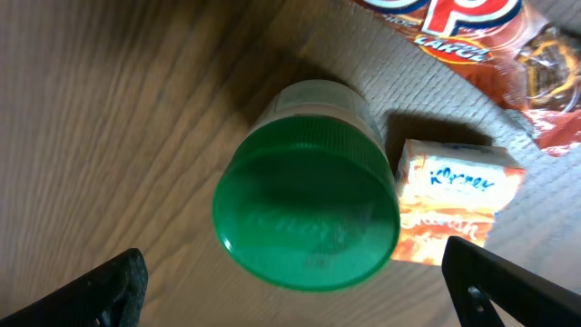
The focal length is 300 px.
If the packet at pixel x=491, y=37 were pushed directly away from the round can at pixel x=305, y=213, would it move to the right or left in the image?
right
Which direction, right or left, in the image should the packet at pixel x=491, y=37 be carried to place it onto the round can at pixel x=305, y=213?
left
